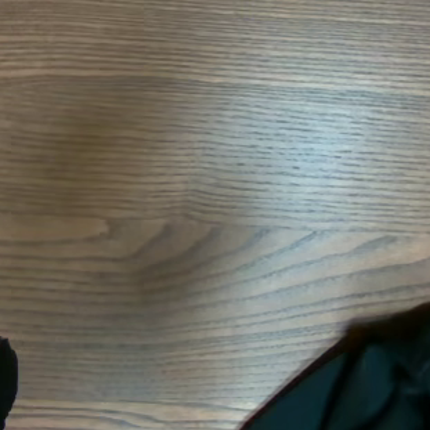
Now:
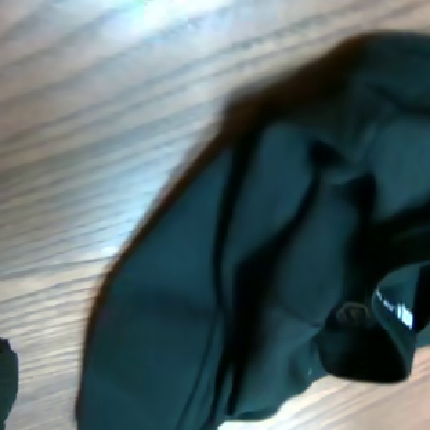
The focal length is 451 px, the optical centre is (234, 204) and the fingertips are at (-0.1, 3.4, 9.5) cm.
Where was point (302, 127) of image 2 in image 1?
[389, 352]
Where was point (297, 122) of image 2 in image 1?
[387, 348]
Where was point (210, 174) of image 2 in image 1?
[327, 370]
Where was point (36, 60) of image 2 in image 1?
[247, 282]
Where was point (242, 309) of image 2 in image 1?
out of view
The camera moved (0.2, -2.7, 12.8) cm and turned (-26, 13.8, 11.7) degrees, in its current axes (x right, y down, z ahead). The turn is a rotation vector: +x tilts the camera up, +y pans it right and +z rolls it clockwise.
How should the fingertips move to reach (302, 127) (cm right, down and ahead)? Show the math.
Match in image 1: (389, 352)
Lens distortion: small
Without the rotation = (389, 352) rotated by (26, -13.8, -11.7) degrees = (275, 119)
Parallax in x = 275 - 302 = -27 px
Pixels from centre = 275 - 234 = 41 px
Depth = (focal length · move right - pixels from centre · move ahead) / parallax = (451 · 0.2 - 41 · 12.8) / (-27) = (90.2 - 524.8) / (-27) = -434.6 / (-27) = 16.1 cm
Right of the camera = (x - centre x) · depth / focal length = (302 - 234) · 16.1 / 451 = 2.4 cm
Down from the camera = (y - centre y) · depth / focal length = (127 - 204) · 16.1 / 451 = -2.7 cm
From the fingertips = (right, down, depth) - fingertips = (2.4, -2.7, 16.1) - (-0.1, 3.4, 9.5) = (2.5, -6.1, 6.6) cm
Between the fingers? no
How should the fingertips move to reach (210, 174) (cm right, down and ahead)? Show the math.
Match in image 1: (327, 370)
Lens distortion: small
Without the rotation = (327, 370) rotated by (26, -13.8, -11.7) degrees = (223, 148)
Parallax in y = 148 - 174 = -26 px
Pixels from centre = 148 - 204 = -56 px
Depth = (focal length · move down - pixels from centre · move ahead) / parallax = (451 · (-2.7) - (-56) · 12.8) / (-26) = (-1217.7 - (-716.8)) / (-26) = -500.9 / (-26) = 19.3 cm
Right of the camera = (x - centre x) · depth / focal length = (210 - 234) · 19.3 / 451 = -1.0 cm
Down from the camera = (y - centre y) · depth / focal length = (174 - 204) · 19.3 / 451 = -1.3 cm
From the fingertips = (right, down, depth) - fingertips = (-1.0, -1.3, 19.3) - (-0.1, 3.4, 9.5) = (-0.9, -4.7, 9.8) cm
Between the fingers? no
